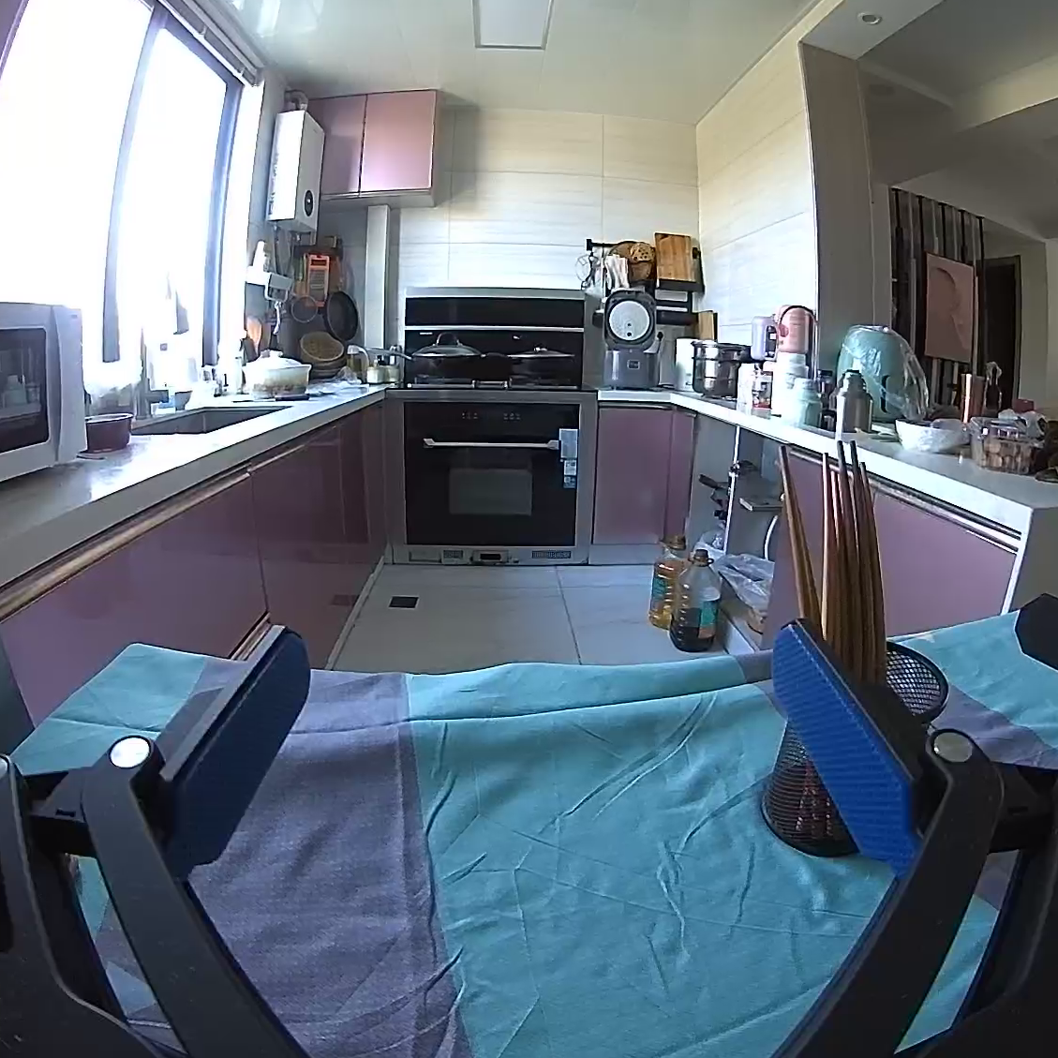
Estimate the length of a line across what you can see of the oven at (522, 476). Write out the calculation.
Physical span ≈ 86.8 cm
Edges: (394, 476), (592, 476)
Apparent span = 592 − 394 = 198 px
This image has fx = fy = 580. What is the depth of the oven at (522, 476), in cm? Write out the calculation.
Depth = focal length × physical span / apparent span = 580 × 86.8 / 198 = 254.3 cm
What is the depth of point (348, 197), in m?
2.46
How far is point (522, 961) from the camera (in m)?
0.19
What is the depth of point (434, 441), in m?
2.46
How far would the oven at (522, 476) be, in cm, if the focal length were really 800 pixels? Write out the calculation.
Depth = focal length × physical span / apparent span = 800 × 86.8 / 198 = 350.7 cm
